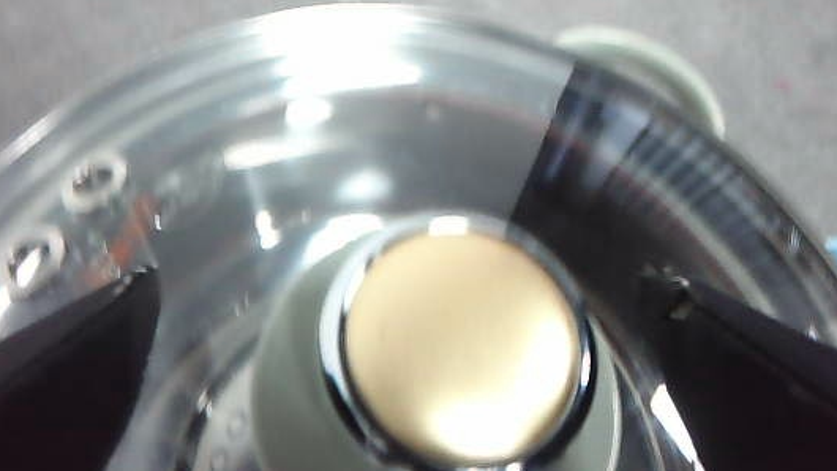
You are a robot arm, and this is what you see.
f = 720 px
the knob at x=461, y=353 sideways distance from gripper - 0.4 in right
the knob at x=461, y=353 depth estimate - 4.7 in
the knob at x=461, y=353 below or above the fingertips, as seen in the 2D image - below
